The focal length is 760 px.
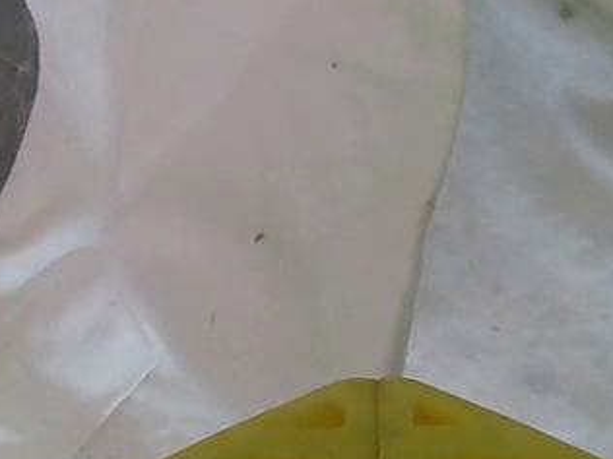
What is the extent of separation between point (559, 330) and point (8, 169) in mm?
275

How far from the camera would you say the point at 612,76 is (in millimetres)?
161

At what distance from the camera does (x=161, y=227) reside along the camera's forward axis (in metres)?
0.28

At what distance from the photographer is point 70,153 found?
298mm

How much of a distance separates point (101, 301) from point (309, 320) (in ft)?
0.41

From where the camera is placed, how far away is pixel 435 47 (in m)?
0.18

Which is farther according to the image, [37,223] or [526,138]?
[37,223]

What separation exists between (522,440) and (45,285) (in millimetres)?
307

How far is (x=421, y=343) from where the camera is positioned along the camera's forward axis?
0.772 feet

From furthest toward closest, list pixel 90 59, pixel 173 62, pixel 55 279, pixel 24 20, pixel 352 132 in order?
1. pixel 55 279
2. pixel 24 20
3. pixel 90 59
4. pixel 173 62
5. pixel 352 132

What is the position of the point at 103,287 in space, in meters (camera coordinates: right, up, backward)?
(-0.082, -0.023, -0.324)

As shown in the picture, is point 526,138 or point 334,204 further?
point 334,204

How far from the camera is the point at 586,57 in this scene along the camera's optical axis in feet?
0.53

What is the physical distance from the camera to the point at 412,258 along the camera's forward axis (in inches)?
8.19

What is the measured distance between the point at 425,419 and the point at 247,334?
18.4 centimetres

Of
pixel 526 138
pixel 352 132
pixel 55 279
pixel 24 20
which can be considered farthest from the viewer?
pixel 55 279

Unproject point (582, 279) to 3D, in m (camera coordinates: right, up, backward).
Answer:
(0.070, -0.013, -0.190)

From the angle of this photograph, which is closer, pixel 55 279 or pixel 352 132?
pixel 352 132

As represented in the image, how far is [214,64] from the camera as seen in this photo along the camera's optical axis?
0.22 m

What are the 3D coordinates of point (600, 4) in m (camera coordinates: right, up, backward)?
(0.064, 0.048, -0.155)

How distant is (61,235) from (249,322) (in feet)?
0.36

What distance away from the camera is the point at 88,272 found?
1.073ft

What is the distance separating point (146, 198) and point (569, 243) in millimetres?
151
